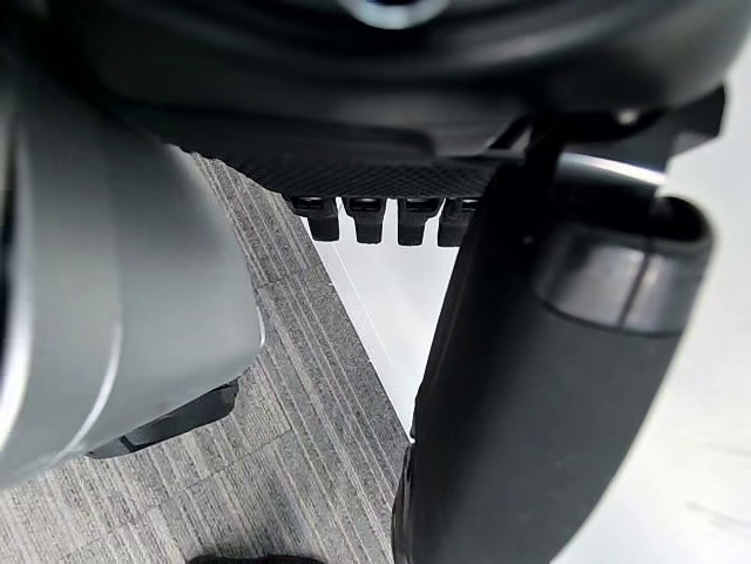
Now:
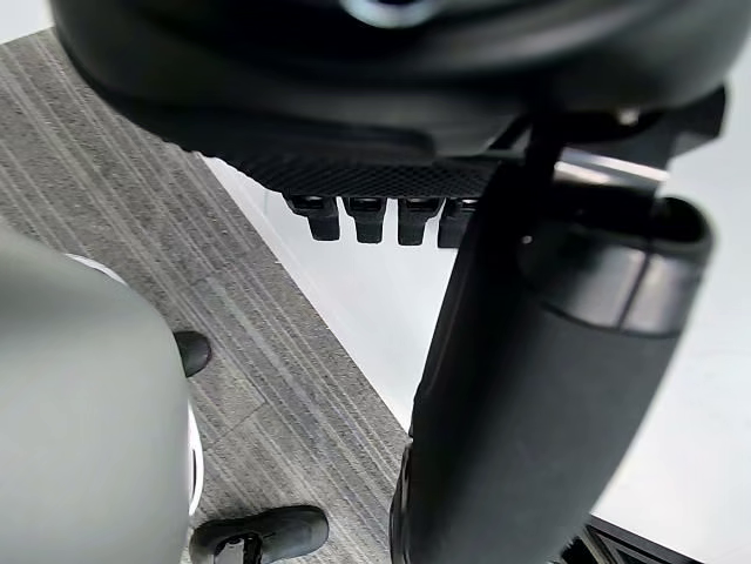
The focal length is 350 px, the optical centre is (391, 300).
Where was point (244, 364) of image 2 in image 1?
[277, 385]
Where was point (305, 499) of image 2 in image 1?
[312, 552]
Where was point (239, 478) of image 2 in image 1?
[246, 512]
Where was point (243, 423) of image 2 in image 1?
[262, 449]
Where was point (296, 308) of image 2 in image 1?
[340, 334]
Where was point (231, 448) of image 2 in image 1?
[244, 475]
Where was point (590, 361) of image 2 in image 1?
on the gripper
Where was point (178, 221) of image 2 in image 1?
[243, 230]
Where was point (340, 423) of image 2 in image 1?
[365, 469]
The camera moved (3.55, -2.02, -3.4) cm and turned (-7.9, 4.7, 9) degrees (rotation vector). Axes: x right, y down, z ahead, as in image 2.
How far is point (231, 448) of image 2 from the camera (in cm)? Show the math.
In image 1: (244, 475)
Lens distortion: small
With the camera's turn undone = (244, 475) rotated by (7.9, -4.7, -9) degrees = (245, 445)
Parallax in x = 245 - 231 = 14 px
Pixels from centre = 245 - 391 = -146 px
Depth = (focal length × move right - pixels from centre × move ahead) / parallax = (350 × 3.55 - (-146) × (-3.4)) / 14 = (1242.5 - 496.4) / 14 = 746.1 / 14 = 53.3 cm
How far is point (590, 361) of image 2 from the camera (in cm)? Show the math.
In image 1: it moves with the camera, so can't triangulate
Depth ≈ 4.1 cm
